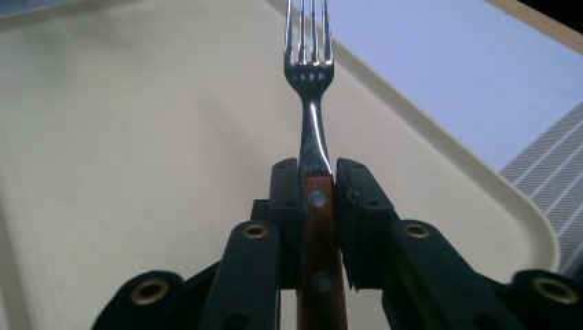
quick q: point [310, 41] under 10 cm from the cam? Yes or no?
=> no
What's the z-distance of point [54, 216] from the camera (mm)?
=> 167 mm
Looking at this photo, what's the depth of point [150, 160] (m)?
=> 0.193 m
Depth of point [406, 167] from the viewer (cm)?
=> 20.8 cm
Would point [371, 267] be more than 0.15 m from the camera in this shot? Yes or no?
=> no
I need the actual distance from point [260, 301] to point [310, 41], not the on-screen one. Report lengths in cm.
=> 11.2 cm
